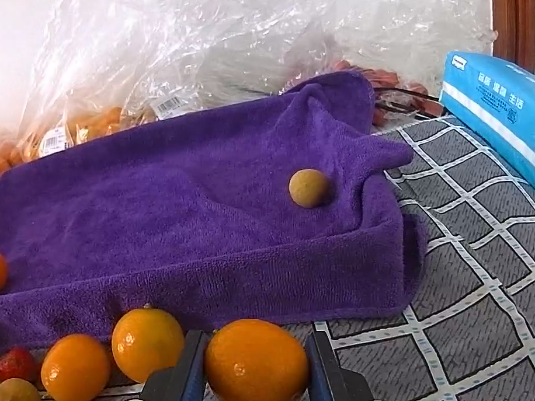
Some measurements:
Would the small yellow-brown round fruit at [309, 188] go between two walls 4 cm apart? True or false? true
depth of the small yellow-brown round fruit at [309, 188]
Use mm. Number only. 215
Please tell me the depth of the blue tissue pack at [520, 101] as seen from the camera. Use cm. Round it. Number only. 19
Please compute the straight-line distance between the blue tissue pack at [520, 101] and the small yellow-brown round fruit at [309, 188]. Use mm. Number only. 169
